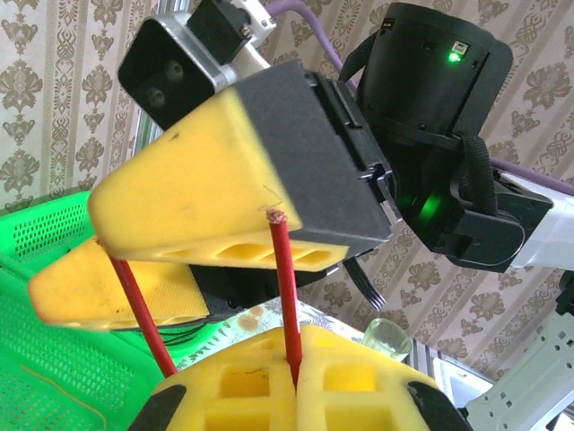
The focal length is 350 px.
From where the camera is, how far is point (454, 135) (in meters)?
0.18

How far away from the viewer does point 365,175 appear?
11.1 cm

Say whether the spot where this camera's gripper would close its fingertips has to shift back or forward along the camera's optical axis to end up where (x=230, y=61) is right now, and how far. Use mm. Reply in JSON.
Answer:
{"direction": "forward", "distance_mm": 51}

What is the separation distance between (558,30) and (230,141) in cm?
69.0

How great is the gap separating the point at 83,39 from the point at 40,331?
1.446 ft

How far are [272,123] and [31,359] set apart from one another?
0.54 m

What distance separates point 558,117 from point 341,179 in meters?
0.67

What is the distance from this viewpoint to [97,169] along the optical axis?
2.322ft

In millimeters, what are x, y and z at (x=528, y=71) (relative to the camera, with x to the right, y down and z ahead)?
(390, -236, 565)

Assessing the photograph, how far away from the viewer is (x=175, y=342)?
503mm

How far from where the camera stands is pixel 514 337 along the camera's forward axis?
726 millimetres

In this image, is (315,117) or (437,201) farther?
(437,201)

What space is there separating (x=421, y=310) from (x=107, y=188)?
794 mm

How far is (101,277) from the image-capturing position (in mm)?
120

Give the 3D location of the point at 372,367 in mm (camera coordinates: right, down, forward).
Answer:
(17, 30, 70)

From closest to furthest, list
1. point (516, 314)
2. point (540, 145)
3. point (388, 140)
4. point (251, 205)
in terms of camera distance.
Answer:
point (251, 205) < point (388, 140) < point (540, 145) < point (516, 314)

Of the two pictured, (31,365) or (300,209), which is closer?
(300,209)

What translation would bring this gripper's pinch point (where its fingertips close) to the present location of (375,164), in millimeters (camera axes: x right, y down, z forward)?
(27, -52, 26)

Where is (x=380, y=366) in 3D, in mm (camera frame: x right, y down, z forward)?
(18, 30, 69)

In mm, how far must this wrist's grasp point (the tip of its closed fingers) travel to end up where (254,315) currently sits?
614

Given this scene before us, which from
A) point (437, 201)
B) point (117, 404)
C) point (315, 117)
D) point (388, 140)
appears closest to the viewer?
point (315, 117)

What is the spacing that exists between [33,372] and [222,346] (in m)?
0.26

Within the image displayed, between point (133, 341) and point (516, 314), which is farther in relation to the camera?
point (516, 314)

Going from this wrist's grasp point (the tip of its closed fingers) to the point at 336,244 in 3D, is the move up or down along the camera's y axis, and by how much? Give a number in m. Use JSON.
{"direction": "up", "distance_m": 0.028}

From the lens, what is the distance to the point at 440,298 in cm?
74.1

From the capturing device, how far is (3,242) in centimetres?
52.3

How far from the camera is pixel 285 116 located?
0.264 feet
